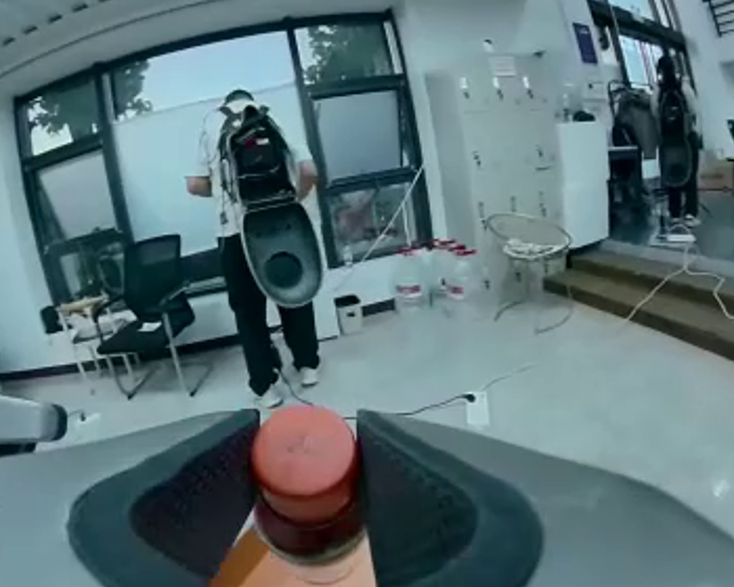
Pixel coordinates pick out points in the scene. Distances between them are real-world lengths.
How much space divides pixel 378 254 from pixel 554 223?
1517 millimetres

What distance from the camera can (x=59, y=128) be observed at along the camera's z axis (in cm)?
176.0

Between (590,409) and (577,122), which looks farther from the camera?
(577,122)

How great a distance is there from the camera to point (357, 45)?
237.0cm

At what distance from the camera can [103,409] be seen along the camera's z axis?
1.576m

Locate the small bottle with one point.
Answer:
(311, 481)

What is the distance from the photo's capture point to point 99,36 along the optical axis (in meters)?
1.405

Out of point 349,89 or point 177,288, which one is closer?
point 177,288

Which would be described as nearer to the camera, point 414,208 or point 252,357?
point 252,357

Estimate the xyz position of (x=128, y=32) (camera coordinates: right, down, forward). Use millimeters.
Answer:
(-1782, -2027, 1522)

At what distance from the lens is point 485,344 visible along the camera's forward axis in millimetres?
1950

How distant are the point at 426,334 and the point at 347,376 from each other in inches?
26.12

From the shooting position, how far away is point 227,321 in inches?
91.52

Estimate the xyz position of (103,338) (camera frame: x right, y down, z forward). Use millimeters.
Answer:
(-1626, 327, 1569)

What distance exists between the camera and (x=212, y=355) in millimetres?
2261

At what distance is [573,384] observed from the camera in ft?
4.737

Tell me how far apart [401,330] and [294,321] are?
0.886 m

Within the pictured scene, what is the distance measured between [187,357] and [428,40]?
3320 mm
